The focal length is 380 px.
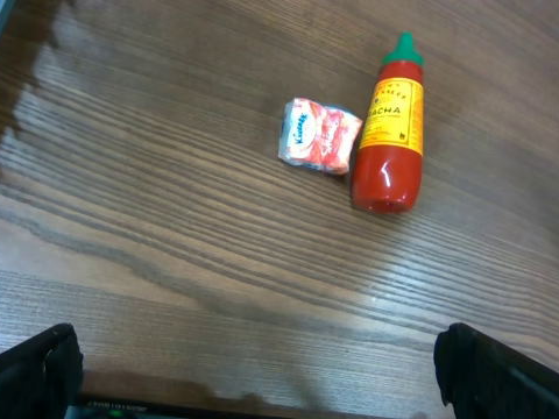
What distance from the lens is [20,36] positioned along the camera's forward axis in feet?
0.918

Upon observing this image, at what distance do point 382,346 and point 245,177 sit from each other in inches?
8.88

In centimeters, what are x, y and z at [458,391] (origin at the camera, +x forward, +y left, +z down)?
(9.2, -4.3, 4.4)

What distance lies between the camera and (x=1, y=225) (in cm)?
27.5

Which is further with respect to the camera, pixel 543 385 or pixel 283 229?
pixel 283 229

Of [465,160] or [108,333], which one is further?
[465,160]

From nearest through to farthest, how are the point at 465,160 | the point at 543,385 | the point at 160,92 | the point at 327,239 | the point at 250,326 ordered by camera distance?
the point at 543,385 → the point at 160,92 → the point at 250,326 → the point at 327,239 → the point at 465,160

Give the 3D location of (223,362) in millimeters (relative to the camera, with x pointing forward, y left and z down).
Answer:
(335, 51, 137)

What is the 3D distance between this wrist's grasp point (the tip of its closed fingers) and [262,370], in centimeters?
27.9

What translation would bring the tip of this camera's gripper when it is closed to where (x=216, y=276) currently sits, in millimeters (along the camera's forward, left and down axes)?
(238, 52, 25)

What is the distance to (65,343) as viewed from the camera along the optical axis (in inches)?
3.43

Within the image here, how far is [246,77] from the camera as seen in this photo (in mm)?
344

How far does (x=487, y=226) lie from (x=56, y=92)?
46.0 centimetres

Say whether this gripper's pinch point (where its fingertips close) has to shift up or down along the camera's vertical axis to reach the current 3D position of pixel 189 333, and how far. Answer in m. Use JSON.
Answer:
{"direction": "down", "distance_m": 0.074}

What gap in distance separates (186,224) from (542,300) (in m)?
0.445

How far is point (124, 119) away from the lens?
306 mm

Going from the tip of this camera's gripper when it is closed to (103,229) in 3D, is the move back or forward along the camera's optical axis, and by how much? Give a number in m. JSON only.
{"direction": "forward", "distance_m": 0.205}

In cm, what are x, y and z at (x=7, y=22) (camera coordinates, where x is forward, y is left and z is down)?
(27.7, 20.7, -14.3)

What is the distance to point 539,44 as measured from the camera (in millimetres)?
481

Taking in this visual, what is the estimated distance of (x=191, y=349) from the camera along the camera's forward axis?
1.068ft

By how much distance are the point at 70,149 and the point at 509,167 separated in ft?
1.547

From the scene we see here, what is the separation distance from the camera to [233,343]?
339mm

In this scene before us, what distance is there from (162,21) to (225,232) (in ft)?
0.621

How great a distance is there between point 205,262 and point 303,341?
0.123 meters

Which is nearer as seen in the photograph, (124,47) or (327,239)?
(124,47)

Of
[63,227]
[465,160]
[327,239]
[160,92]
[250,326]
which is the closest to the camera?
[63,227]

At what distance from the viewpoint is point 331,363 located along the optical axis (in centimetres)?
37.4
